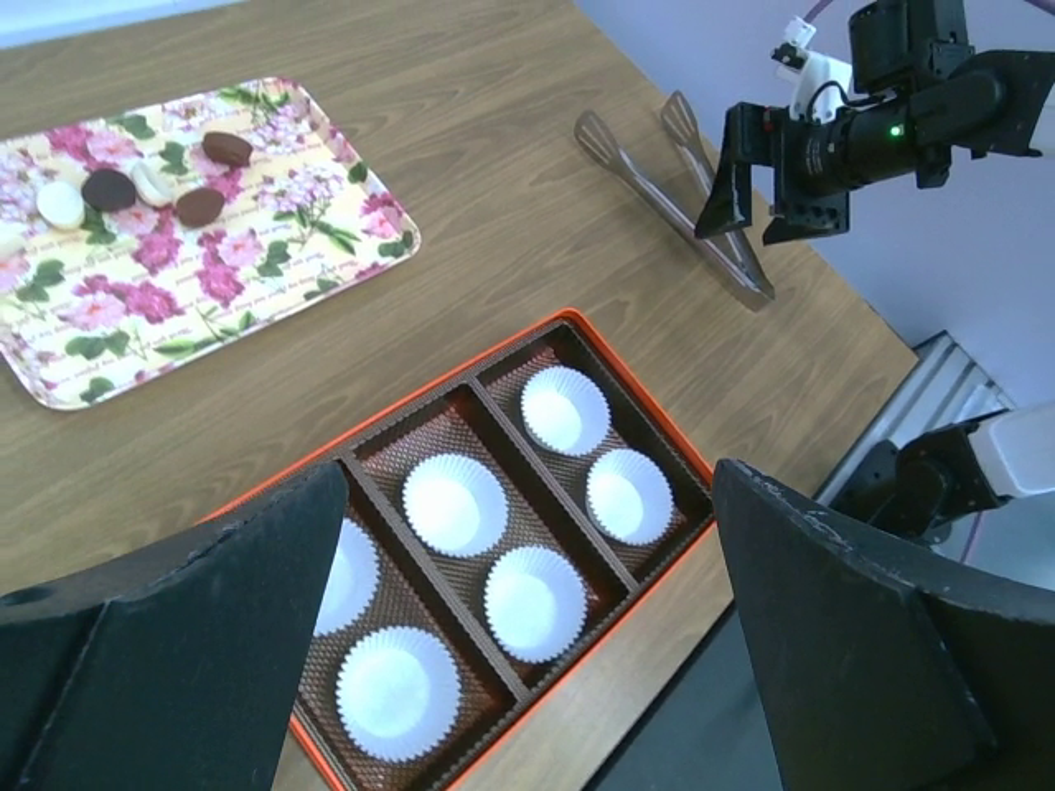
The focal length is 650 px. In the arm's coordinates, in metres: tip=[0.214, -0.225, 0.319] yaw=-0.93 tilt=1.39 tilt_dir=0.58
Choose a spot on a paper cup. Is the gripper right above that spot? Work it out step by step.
Paper cup: pixel (398, 679)
Going straight down, the gripper lands at: (382, 640)
Offset right in the picture ≈ 0.013 m
Offset up in the picture ≈ -0.021 m
Picture right, in the arm's axes = (cos(yaw), sin(yaw)) = (cos(-0.93), sin(-0.93)) = (0.598, -0.802)
Picture up, in the arm's axes = (-sin(yaw), cos(yaw)) = (0.802, 0.598)
Move = offset right · picture right + offset up · picture up = 0.013 · (0.598, -0.802) + (-0.021) · (0.802, 0.598) = (-0.009, -0.023) m
Target = tip + move = (0.214, -0.225) + (-0.009, -0.023) = (0.205, -0.248) m
Distance to move = √((-0.009)² + (-0.023)²) = 0.025 m
Lined up (within 0.02 m)? 0.025 ≥ 0.02, so no
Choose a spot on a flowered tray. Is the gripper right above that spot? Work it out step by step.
Flowered tray: pixel (111, 304)
Going straight down, the gripper lands at: (382, 640)
Offset right in the picture ≈ -0.203 m
Offset up in the picture ≈ 0.211 m
Picture right, in the arm's axes = (cos(yaw), sin(yaw)) = (cos(-0.93), sin(-0.93)) = (0.598, -0.802)
Picture up, in the arm's axes = (-sin(yaw), cos(yaw)) = (0.802, 0.598)
Move = offset right · picture right + offset up · picture up = -0.203 · (0.598, -0.802) + 0.211 · (0.802, 0.598) = (0.048, 0.289) m
Target = tip + move = (0.214, -0.225) + (0.048, 0.289) = (0.262, 0.064) m
Distance to move = √(0.048² + 0.289²) = 0.293 m
Lined up (within 0.02 m)? 0.293 ≥ 0.02, so no
